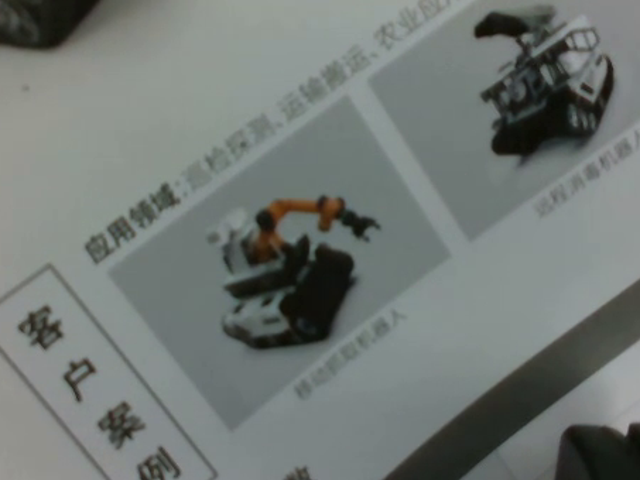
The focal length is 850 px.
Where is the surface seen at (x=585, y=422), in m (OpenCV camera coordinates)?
(0.040, 0.028, 0.130)

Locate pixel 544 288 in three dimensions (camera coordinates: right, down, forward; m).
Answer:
(0.033, 0.007, 0.128)

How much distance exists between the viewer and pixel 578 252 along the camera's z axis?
13.0cm

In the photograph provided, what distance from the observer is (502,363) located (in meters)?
0.127

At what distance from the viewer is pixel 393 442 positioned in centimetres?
12.2

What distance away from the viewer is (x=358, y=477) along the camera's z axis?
0.120 meters

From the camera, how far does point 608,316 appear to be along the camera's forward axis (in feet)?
0.431

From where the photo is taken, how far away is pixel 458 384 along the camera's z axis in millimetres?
125

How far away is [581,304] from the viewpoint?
13.0 centimetres

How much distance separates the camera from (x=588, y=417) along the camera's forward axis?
0.130 meters

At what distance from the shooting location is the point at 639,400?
13.3 centimetres

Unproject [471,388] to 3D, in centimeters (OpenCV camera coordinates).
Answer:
(2.2, 2.2, 12.5)
